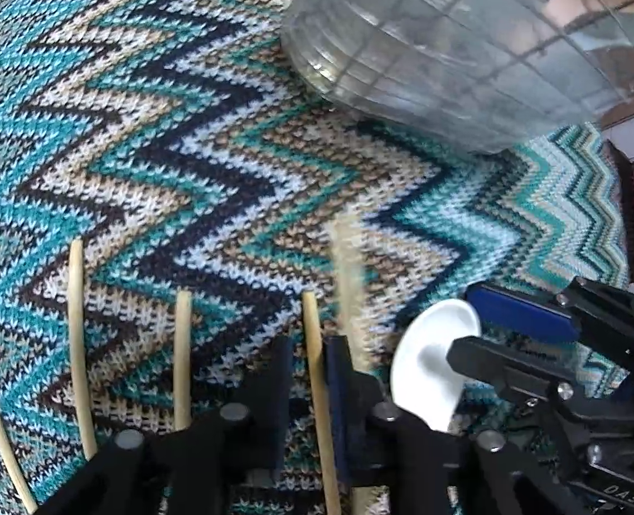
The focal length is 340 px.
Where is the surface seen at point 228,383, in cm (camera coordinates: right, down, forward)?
(-3.0, 4.3, 10.8)

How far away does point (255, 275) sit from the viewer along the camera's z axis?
0.12 metres

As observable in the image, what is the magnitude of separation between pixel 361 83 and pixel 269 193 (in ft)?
0.17

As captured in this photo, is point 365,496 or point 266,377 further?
point 365,496

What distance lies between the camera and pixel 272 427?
75 mm

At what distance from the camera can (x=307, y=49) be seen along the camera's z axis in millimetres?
101

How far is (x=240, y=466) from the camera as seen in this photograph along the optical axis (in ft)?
0.21

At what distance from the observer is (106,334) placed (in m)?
0.10

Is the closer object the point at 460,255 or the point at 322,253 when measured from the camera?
the point at 322,253

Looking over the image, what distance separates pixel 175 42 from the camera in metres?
0.11

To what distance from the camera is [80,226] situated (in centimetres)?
9.6

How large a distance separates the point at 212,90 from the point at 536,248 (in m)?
0.18

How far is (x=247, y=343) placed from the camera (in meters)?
0.11

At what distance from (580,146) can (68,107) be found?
1.098 feet

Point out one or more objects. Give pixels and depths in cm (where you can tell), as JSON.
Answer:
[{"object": "zigzag knitted cloth", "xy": [104, 115], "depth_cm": 10.2}, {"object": "white spoon", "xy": [430, 372], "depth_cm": 12.7}, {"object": "chopstick", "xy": [320, 394]}, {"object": "clear utensil holder", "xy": [461, 26]}]

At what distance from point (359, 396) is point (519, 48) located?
112mm

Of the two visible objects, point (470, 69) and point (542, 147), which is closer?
point (470, 69)

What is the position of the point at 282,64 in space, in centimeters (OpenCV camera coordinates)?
(-1.4, -8.1, 12.7)
